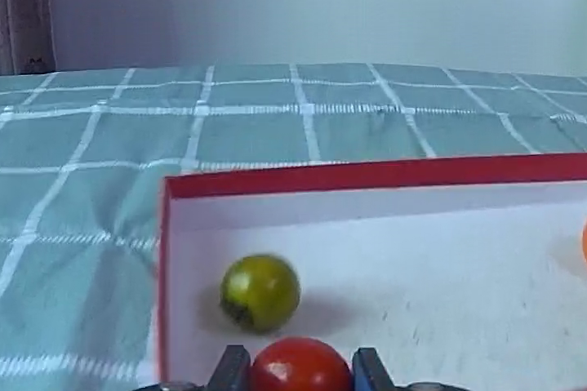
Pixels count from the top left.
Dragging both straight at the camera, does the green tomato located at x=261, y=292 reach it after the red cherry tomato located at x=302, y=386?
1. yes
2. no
1.
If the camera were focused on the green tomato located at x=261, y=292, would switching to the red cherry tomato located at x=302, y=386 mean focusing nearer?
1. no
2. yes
2.
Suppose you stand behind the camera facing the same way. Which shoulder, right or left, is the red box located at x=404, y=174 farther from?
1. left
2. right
1.
